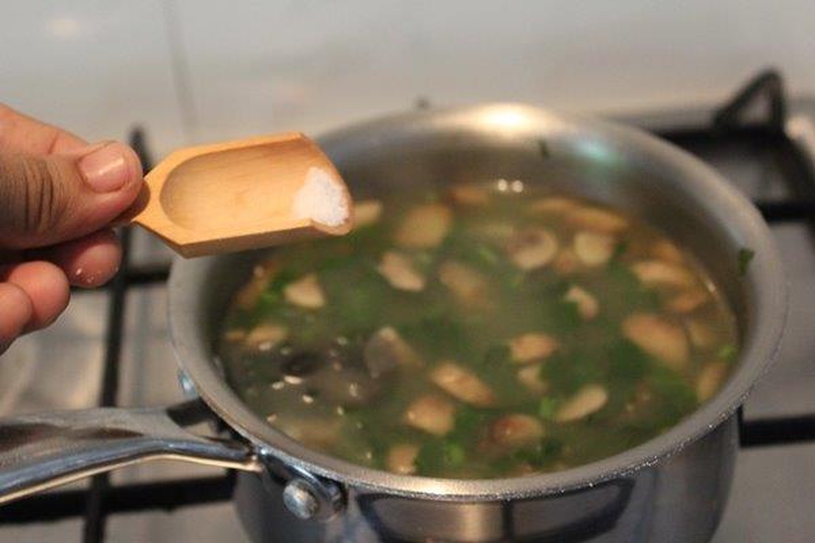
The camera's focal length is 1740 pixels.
### Would you mind estimating how wide the wooden scoop is? A rough figure will do.
About 27 mm across.

### Judging from the image, how far is the wooden scoop at (243, 196) from the mushroom slice at (462, 384)? A rough figure will do.
Around 86 mm, point to point.

